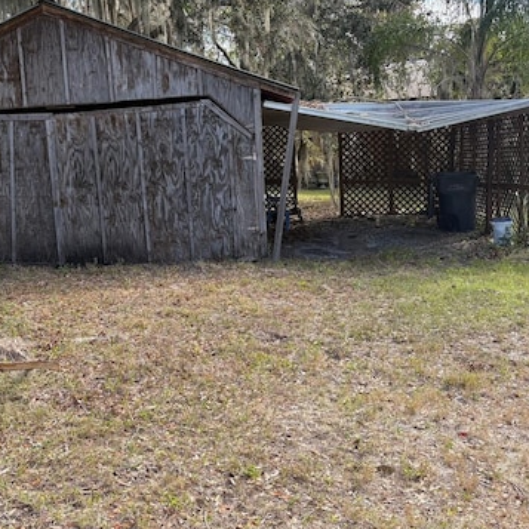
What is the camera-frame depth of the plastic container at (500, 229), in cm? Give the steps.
Edges: (501, 217), (501, 246)
Real size parallel to the image plane ≈ 36.3 cm
Size in the image = 246 - 217 = 29 px
Focal length ≈ 660 px
Distance from the camera = focal length × real size / size in the image = 660 × 36.3 / 29 = 826.1 cm
